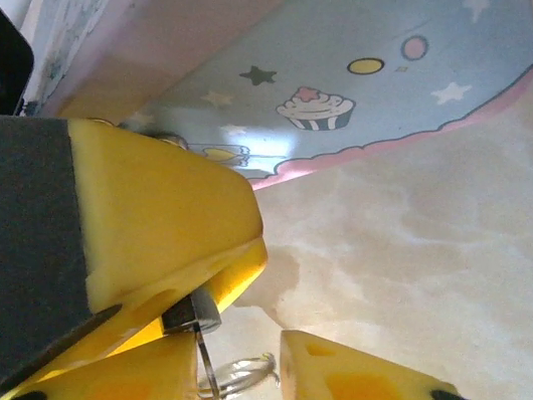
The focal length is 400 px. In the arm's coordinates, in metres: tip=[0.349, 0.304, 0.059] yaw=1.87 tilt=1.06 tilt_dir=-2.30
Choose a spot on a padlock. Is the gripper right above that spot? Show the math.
Padlock: at (188, 312)
Where the gripper would land: (239, 350)
Gap right in the picture ~ -0.003 m
Gap up in the picture ~ 0.007 m
Picture right, in the arm's axes = (cos(yaw), sin(yaw)) = (cos(1.87), sin(1.87)) = (-0.295, 0.956)
Picture up, in the arm's axes = (-sin(yaw), cos(yaw)) = (-0.956, -0.295)
Move = gap right * picture right + gap up * picture up = -0.003 * (-0.295, 0.956) + 0.007 * (-0.956, -0.295) = (-0.006, -0.005) m
Goal = tip + move = (0.349, 0.304) + (-0.006, -0.005) = (0.343, 0.299) m
Distance to move = sqrt((-0.006)**2 + (-0.005)**2) = 0.008 m
Lined up (within 0.02 m)? 0.008 < 0.02, so yes
